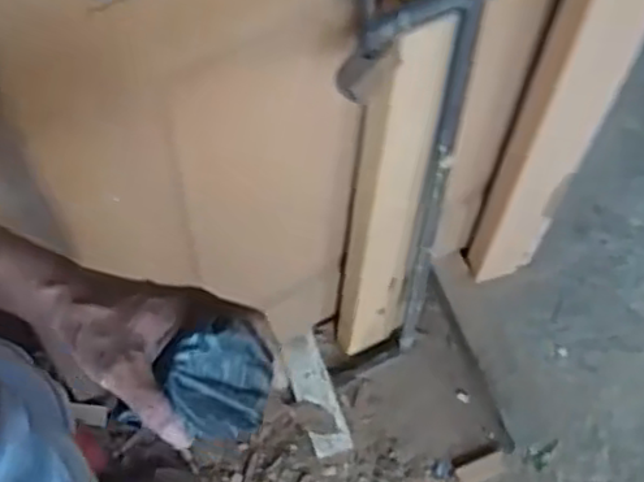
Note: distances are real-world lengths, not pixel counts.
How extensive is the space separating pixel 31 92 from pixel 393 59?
0.378 m

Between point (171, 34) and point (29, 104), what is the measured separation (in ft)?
0.497

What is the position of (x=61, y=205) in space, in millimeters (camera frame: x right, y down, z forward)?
(-264, -34, 810)

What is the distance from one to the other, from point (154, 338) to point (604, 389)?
4.215 feet

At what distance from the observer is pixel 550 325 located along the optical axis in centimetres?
162.8

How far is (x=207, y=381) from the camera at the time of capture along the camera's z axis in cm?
46.5

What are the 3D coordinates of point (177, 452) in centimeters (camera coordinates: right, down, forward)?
(-25.7, 37.7, 138.4)

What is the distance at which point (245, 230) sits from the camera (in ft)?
3.568

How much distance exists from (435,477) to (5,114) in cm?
102.1

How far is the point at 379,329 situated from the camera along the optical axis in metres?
1.508

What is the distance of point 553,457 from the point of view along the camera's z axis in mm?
1494

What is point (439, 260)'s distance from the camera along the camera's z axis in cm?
157.5

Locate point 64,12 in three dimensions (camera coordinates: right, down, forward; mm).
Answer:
(-230, -201, 729)

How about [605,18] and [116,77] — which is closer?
[116,77]

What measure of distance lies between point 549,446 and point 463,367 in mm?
215

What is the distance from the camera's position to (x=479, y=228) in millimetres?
1428

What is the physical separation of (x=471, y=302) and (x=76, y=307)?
1.220 m

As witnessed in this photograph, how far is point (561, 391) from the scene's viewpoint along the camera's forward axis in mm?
1561

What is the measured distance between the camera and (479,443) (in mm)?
1488
